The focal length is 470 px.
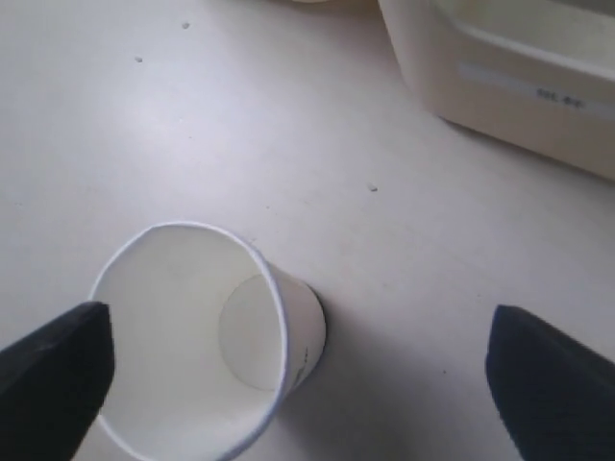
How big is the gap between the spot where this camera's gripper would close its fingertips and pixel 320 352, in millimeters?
98

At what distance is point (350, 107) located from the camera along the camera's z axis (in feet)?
0.796

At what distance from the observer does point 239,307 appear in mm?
235

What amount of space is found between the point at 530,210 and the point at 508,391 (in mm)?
114

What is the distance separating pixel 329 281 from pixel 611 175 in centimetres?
12.4

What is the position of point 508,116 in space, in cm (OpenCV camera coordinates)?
(7.6, -3.5, 17.8)

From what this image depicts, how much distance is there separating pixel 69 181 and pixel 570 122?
263 millimetres

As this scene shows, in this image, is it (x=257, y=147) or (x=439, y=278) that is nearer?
(x=439, y=278)

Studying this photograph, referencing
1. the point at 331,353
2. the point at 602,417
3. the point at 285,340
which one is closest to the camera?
the point at 602,417

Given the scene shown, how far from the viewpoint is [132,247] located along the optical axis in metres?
0.162

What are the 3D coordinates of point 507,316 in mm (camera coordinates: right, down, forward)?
(47, 25, 112)

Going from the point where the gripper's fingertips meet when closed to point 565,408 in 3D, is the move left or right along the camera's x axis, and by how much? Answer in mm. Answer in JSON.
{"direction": "right", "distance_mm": 50}

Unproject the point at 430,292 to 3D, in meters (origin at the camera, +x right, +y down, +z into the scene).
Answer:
(0.055, 0.036, 0.209)

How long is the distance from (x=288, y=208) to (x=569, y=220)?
12.5 cm

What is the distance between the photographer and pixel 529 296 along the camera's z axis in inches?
7.76

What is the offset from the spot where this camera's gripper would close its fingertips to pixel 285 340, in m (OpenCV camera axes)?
(-0.005, 0.005, 0.016)

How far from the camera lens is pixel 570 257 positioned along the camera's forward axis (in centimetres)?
19.6

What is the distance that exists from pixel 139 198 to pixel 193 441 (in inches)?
5.91

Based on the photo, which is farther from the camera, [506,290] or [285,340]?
[506,290]

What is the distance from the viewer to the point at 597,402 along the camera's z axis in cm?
8.1

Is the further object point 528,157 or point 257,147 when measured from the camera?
point 257,147

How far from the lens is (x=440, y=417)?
7.74 inches

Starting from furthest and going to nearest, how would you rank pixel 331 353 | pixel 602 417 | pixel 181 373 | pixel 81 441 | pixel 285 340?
pixel 331 353 > pixel 181 373 > pixel 285 340 > pixel 81 441 > pixel 602 417

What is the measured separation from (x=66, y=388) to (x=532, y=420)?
0.320 ft

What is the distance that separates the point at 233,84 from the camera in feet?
0.879

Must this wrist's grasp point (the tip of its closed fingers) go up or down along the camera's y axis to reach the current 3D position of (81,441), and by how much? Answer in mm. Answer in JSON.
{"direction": "down", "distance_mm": 19}

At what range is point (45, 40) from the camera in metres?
0.322
